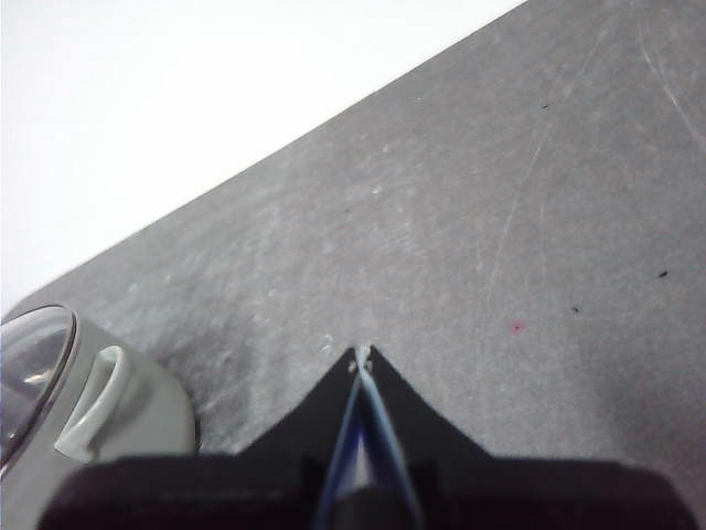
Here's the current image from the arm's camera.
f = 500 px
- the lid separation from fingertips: 395 mm
